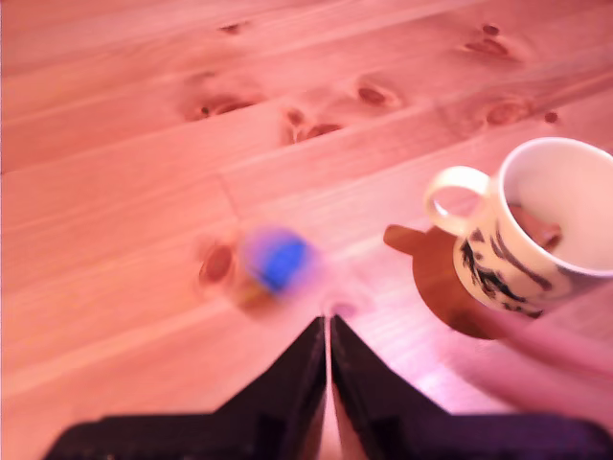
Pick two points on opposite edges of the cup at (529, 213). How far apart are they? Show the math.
True size ≈ 8.7 cm
Edges: (509, 154), (560, 304)
Size in the image = √((560 − 509)² + (304 − 154)²) = 158 px
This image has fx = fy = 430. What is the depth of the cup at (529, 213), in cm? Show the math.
Distance = focal length × true size / size in the image = 430 × 8.7 / 158 = 23.7 cm
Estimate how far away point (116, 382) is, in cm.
24.0
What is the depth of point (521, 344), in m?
0.269
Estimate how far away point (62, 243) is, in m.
0.275
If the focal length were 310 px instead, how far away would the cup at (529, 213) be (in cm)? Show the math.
Distance = focal length × true size / size in the image = 310 × 8.7 / 158 = 17.1 cm
